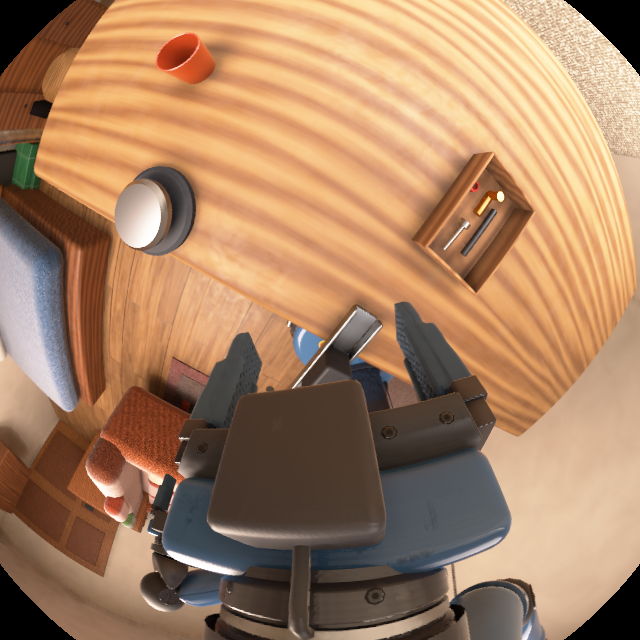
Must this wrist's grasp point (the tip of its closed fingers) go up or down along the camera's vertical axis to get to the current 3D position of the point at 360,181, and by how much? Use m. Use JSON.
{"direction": "up", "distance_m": 0.206}

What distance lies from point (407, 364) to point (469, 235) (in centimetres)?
32.5

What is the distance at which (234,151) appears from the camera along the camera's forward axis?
0.274 meters

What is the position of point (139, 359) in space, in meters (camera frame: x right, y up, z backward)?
(-1.357, -0.297, -1.457)

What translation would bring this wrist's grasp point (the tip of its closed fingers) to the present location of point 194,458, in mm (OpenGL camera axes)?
(-44, -36, 94)

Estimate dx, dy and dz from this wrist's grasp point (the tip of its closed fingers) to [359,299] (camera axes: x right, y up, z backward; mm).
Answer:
(62, 44, -235)

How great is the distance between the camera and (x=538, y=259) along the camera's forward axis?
13.65 inches

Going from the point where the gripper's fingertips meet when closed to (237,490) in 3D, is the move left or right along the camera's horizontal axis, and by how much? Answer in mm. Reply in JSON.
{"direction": "left", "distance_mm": 17}

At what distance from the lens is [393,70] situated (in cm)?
20.7

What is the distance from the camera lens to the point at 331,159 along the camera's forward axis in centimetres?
28.6

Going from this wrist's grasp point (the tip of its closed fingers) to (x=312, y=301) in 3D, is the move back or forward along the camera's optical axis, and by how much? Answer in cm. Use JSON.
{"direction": "forward", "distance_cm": 23.6}

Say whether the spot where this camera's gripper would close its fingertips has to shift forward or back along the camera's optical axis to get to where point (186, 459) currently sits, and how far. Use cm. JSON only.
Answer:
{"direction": "back", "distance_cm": 9.4}

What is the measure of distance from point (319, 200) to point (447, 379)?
0.305 meters

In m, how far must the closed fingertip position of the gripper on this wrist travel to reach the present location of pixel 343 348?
0.277

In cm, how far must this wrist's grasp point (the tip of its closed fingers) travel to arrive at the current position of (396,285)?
26.3

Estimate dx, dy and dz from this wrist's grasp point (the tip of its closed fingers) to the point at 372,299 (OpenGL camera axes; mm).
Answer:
(84, 44, -236)

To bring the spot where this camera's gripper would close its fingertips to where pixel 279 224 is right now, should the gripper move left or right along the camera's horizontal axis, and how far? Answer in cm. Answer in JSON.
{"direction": "left", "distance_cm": 6.2}

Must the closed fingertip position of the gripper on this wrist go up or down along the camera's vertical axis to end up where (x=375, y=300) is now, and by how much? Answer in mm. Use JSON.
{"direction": "up", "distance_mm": 43}

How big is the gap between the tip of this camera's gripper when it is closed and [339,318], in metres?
0.255

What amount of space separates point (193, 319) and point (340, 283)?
1.203m
